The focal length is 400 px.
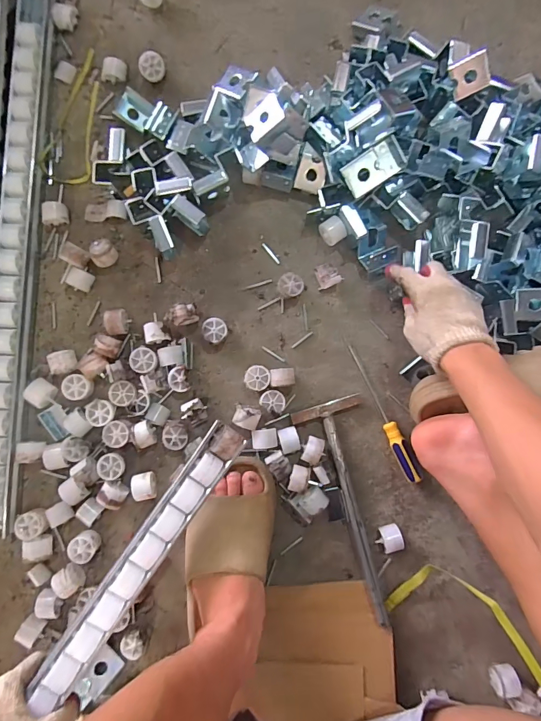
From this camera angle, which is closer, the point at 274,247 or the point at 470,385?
the point at 470,385

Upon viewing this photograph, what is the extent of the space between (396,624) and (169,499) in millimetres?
368

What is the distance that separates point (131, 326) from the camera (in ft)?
1.86

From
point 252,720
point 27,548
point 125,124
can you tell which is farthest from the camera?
point 125,124

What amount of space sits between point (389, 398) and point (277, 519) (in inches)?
9.17

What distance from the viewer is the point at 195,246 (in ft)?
1.90

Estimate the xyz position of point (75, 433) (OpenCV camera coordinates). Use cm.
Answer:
(-26.4, 9.9, 53.5)

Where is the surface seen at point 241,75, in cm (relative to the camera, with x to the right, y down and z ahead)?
(-3.9, -39.2, 54.4)

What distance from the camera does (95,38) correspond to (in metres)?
0.59

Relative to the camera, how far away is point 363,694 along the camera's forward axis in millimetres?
511

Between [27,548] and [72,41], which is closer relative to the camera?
[27,548]

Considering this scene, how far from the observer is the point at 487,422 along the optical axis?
383 millimetres

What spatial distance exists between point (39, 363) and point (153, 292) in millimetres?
190

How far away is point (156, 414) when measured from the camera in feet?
1.81

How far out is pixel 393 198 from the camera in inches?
21.92

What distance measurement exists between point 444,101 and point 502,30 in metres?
0.20

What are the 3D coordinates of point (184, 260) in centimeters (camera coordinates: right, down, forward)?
(-12.5, -14.6, 57.5)

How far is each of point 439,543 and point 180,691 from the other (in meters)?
0.39

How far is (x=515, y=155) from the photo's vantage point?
0.55 m

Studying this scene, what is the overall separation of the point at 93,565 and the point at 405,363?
1.696 ft

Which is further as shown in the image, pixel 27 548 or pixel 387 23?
pixel 387 23

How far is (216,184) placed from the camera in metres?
0.54

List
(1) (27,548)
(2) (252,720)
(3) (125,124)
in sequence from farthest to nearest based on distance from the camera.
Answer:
(3) (125,124) → (1) (27,548) → (2) (252,720)
